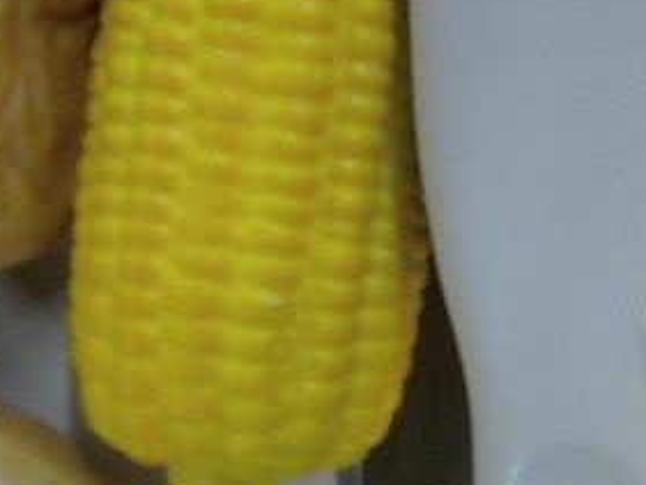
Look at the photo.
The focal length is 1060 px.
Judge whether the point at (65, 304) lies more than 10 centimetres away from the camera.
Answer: yes
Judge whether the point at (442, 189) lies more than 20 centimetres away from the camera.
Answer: no
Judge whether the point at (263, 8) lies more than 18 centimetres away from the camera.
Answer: no
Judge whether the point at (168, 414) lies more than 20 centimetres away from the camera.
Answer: no
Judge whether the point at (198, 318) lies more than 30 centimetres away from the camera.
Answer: no
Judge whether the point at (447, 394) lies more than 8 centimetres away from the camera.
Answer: yes
